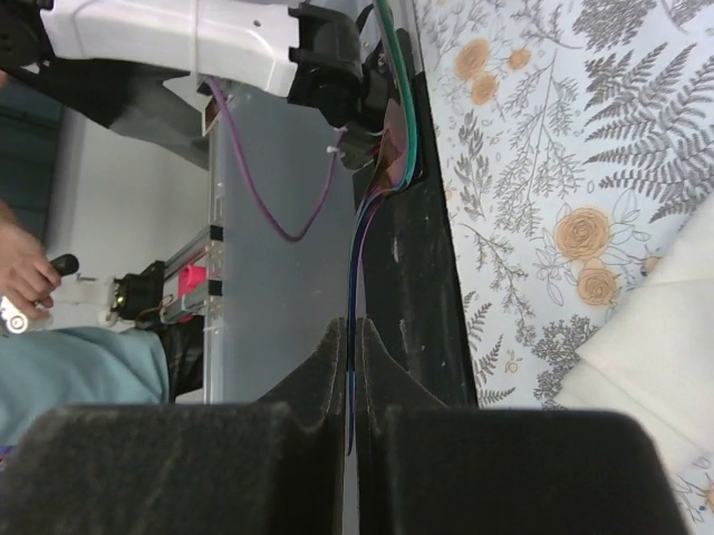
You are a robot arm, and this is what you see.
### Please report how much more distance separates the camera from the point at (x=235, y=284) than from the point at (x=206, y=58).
38.8 centimetres

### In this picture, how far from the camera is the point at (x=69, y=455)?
3.1 centimetres

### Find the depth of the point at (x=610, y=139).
31.8 centimetres

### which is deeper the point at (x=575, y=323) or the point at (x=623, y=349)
the point at (x=575, y=323)

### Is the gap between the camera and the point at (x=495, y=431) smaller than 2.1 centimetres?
no

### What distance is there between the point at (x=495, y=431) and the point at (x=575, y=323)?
32.6 centimetres

